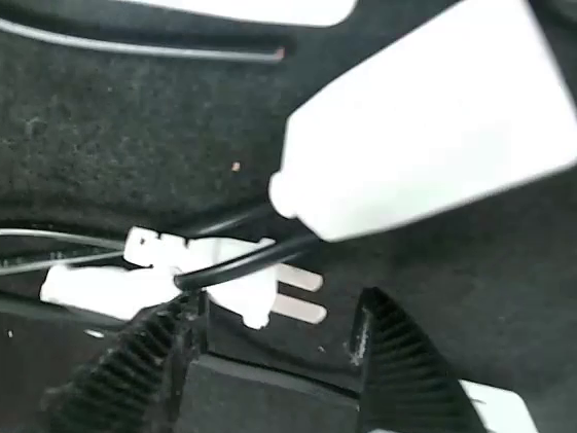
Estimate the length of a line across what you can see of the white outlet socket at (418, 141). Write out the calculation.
True size ≈ 3.0 cm
Edges: (386, 48), (442, 210)
Size in the image = √((442 - 386)² + (210 - 48)²) = 171 px
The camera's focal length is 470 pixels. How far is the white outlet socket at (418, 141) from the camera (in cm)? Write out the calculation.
Distance from the camera = focal length · true size / size in the image = 470 · 3.0 / 171 = 8.2 cm
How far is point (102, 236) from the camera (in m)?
0.128
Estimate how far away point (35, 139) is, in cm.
11.0
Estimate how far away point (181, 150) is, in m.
0.112
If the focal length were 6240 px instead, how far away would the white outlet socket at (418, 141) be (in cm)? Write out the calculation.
Distance from the camera = focal length · true size / size in the image = 6240 · 3.0 / 171 = 109.5 cm
